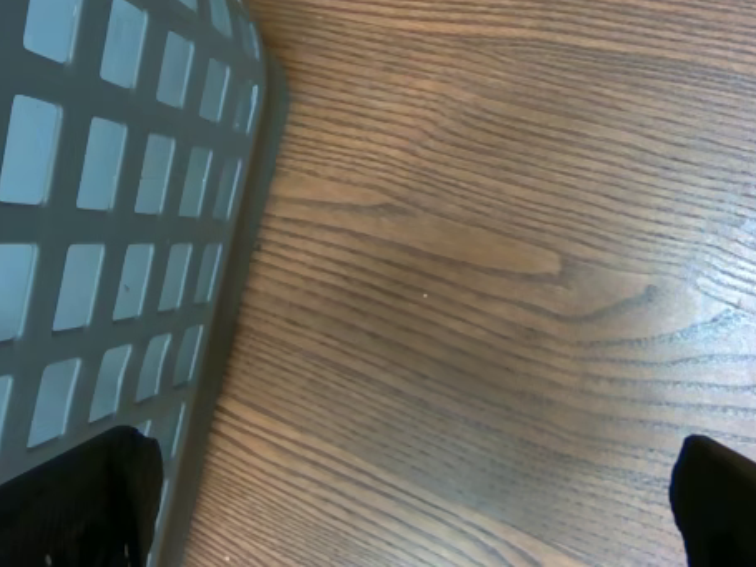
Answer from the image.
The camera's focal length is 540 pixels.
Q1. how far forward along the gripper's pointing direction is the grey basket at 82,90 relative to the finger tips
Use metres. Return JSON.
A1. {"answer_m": 0.074}

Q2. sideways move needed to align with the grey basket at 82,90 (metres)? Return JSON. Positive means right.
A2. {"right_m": -0.085}

